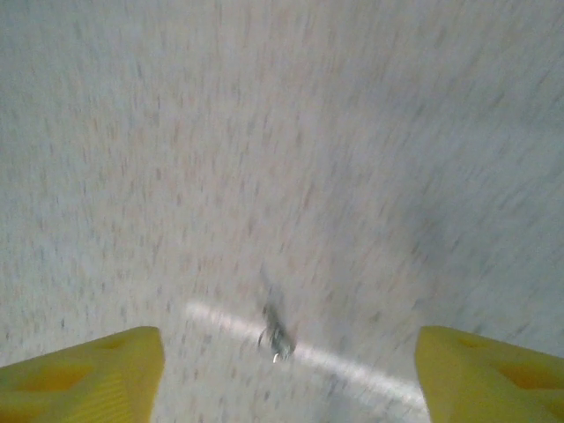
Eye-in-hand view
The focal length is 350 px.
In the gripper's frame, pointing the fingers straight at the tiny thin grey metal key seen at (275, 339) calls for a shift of 0.6 cm to the left and 7.8 cm down.
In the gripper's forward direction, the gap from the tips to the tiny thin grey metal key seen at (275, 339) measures 7.6 cm.
